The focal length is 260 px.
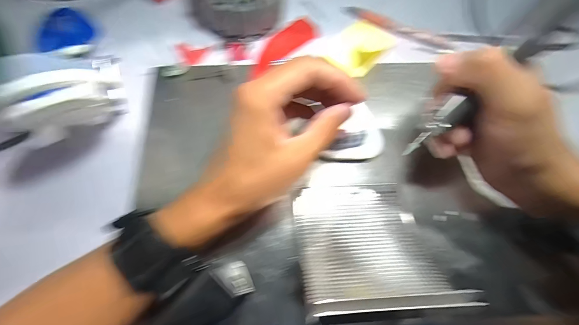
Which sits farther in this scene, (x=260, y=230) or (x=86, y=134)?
(x=86, y=134)

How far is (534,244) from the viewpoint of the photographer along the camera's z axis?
22.4cm

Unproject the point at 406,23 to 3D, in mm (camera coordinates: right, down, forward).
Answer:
(186, -222, 413)

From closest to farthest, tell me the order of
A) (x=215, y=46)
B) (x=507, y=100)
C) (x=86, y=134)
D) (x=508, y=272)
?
(x=507, y=100)
(x=508, y=272)
(x=86, y=134)
(x=215, y=46)

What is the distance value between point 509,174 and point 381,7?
364 millimetres

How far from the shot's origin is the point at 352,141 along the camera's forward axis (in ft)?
0.817

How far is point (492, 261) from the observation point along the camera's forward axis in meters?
0.228

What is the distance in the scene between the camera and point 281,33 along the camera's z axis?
1.029 ft

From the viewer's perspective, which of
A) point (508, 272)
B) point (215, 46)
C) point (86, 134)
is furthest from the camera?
point (215, 46)

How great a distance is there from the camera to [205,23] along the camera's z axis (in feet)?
1.029

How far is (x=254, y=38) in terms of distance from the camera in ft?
1.005

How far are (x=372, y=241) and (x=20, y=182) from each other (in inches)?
12.69

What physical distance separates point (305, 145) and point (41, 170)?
25.5cm

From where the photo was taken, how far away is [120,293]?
166 millimetres

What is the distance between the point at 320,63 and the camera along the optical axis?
0.565 feet

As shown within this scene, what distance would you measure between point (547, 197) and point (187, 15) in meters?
0.393

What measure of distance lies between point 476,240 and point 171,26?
1.292 ft

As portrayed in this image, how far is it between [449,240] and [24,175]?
0.398 metres

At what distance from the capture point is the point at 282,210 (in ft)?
0.787

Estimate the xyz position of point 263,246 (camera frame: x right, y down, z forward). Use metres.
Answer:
(-0.023, 0.075, 0.231)

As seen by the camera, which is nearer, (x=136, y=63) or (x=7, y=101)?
(x=7, y=101)

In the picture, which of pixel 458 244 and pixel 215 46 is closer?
pixel 458 244

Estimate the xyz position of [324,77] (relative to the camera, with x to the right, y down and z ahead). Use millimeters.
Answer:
(24, -58, 177)
